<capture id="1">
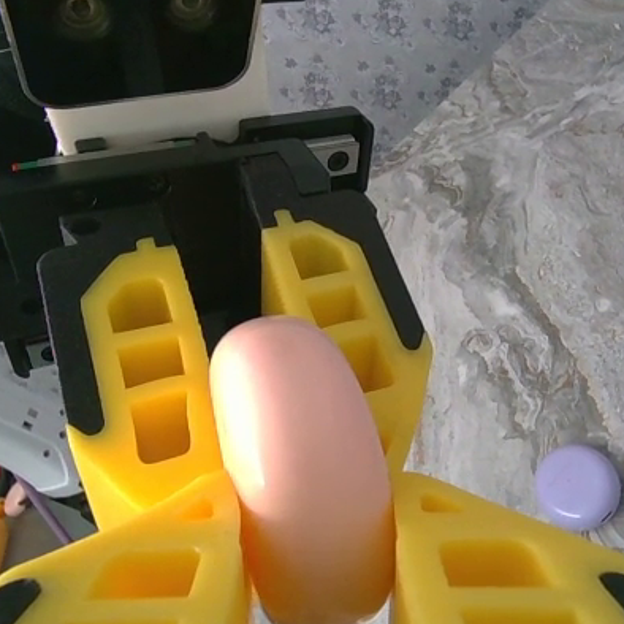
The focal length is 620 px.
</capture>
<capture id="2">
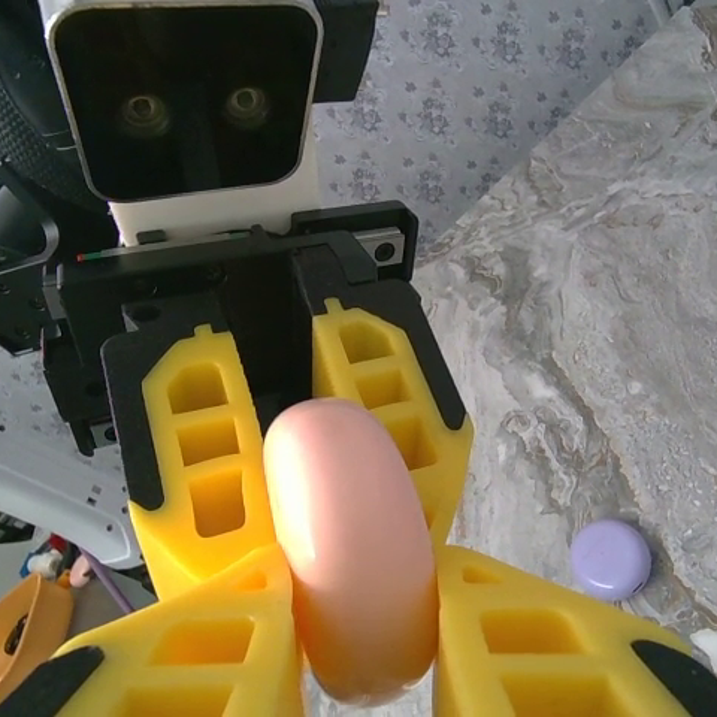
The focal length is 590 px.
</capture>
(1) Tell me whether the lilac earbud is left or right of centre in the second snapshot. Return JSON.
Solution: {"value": "right"}
